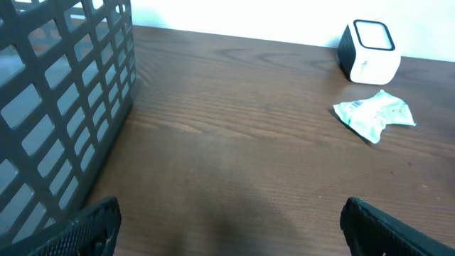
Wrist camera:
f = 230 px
Robot, how far forward along the tool axis is the white barcode scanner at 368,54 from your fingertips?

36.4 cm.

So is the white barcode scanner at 368,54 left of the fingers, or right of them?

Right.

Give the up/down error between the gripper's forward axis and the white barcode scanner at 368,54, measured in the wrist camera view.

1.0 cm up.

